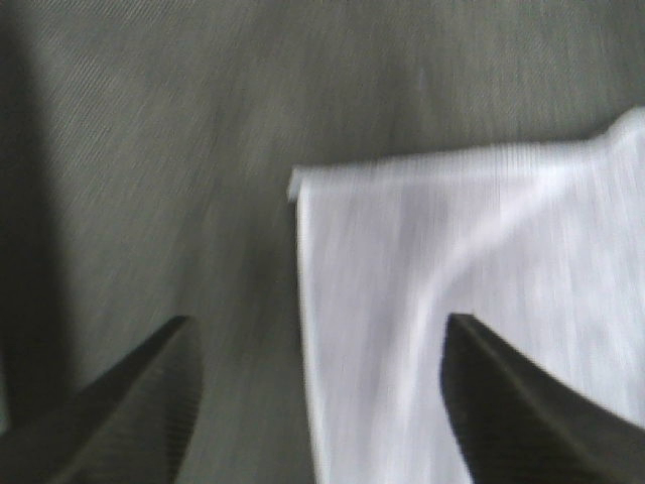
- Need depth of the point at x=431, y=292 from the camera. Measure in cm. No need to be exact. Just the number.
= 25
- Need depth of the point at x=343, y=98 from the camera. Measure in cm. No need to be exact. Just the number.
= 26
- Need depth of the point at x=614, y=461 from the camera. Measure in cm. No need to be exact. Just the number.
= 6
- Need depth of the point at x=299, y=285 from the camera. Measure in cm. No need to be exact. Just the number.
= 25
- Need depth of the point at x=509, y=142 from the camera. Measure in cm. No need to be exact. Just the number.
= 26
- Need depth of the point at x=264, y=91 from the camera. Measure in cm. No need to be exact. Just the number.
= 25
